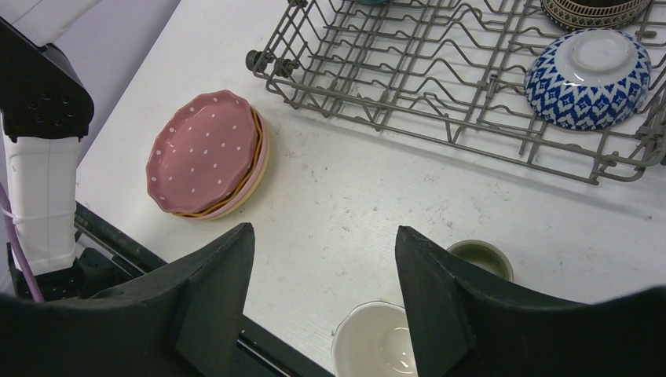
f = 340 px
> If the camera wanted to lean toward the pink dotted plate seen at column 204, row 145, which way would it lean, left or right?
left
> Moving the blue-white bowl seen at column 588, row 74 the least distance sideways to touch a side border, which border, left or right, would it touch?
right
